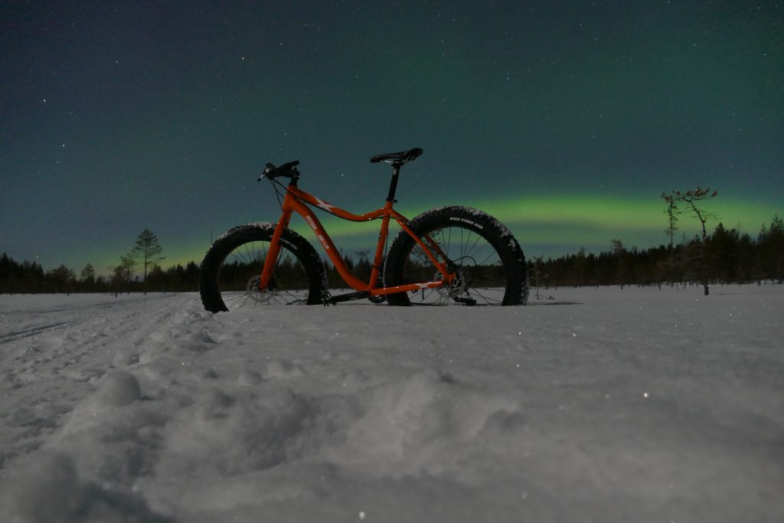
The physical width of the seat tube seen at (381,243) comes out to 0.04 m.
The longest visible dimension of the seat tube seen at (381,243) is 0.49 m.
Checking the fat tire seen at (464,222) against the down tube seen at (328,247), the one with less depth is the fat tire.
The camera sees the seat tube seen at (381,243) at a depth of 2.69 m.
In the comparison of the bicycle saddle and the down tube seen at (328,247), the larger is the down tube.
